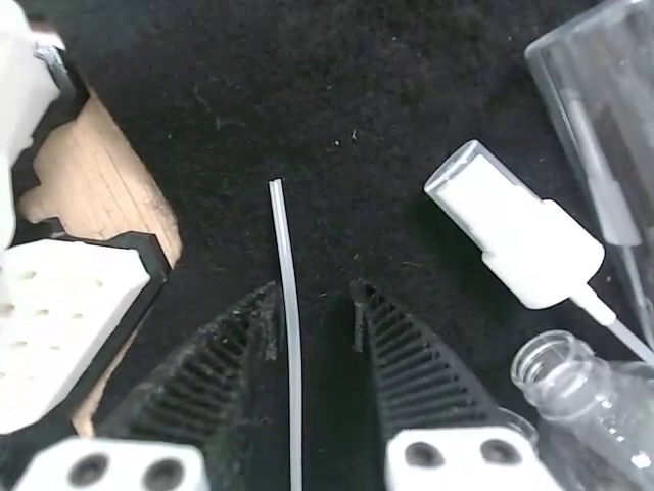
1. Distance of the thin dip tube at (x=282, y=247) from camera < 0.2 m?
Yes.
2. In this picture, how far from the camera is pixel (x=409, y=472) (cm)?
7.3 cm.
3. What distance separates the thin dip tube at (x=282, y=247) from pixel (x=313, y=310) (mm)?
21 mm.
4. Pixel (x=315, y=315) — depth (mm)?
135 mm.
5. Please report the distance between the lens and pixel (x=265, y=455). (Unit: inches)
5.6 in.
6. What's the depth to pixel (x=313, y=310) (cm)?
13.5 cm.
